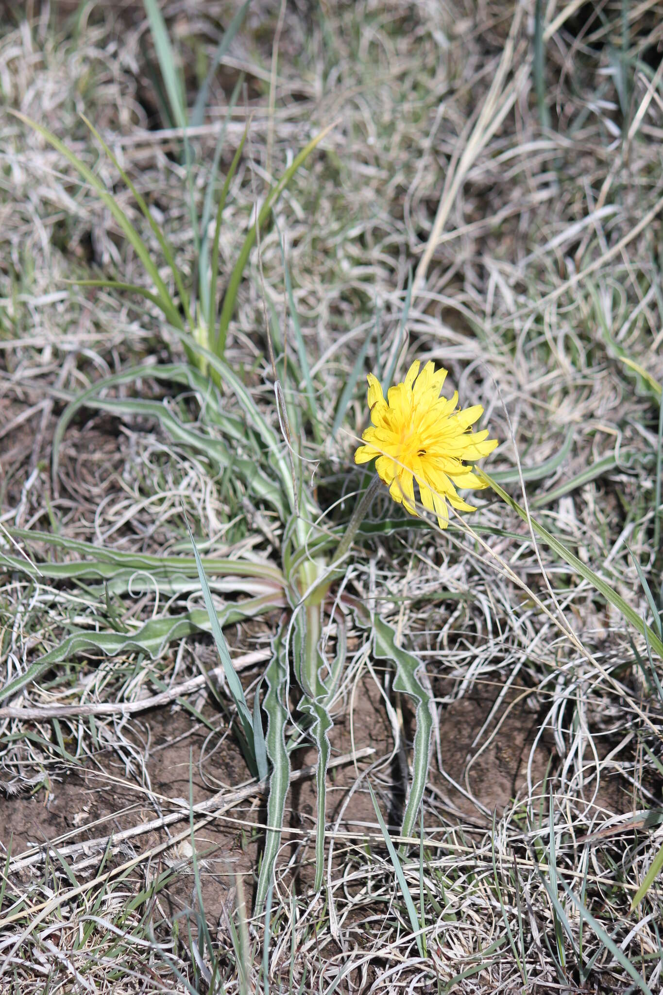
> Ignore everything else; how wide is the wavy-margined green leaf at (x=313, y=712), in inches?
0.3in.
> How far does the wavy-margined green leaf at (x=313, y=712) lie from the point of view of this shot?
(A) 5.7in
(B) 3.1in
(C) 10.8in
C
